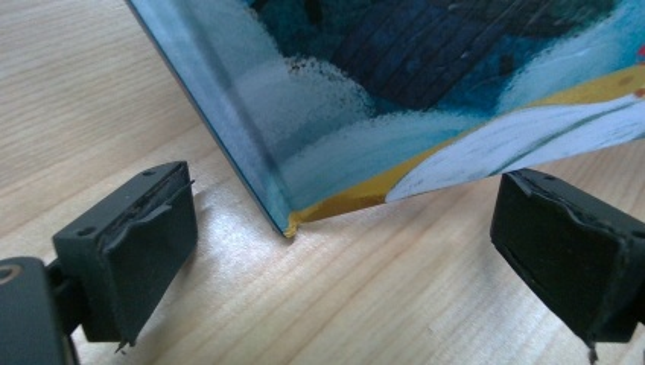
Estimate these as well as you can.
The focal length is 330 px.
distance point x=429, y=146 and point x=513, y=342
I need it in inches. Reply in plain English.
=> In the real scene, point x=429, y=146 and point x=513, y=342 are separated by 2.6 in, point to point.
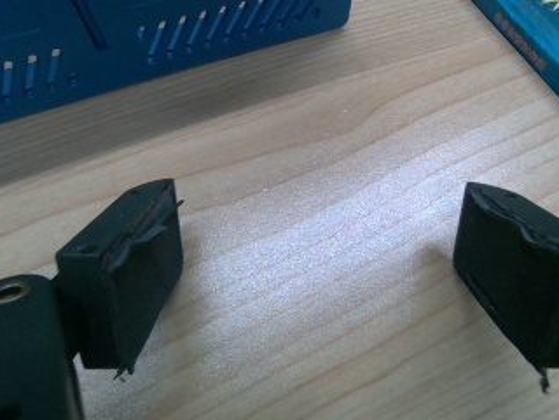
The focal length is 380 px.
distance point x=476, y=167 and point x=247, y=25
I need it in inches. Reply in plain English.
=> In the real scene, point x=476, y=167 and point x=247, y=25 are separated by 3.5 in, point to point.
